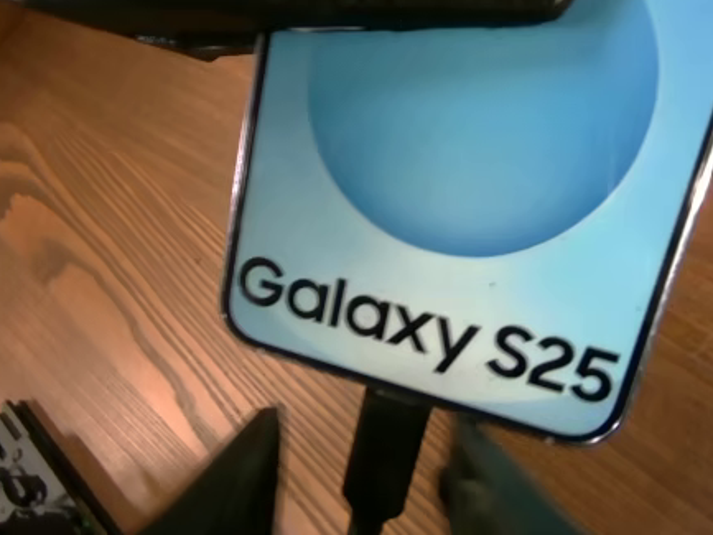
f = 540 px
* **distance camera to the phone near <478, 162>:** 7.8 cm
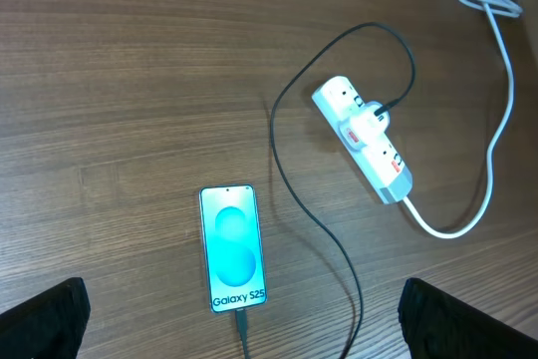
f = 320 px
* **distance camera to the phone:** 38.8 cm
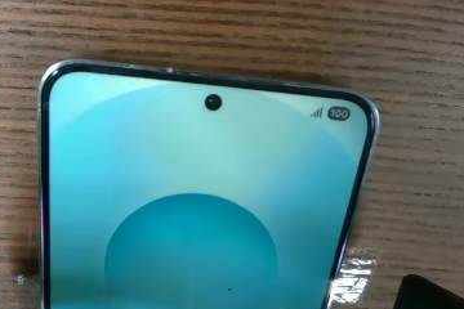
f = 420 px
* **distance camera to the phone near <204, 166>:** 9.1 cm
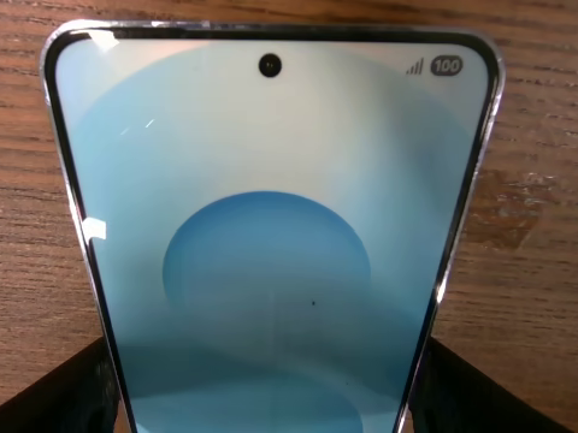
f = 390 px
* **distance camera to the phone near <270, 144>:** 6.5 cm
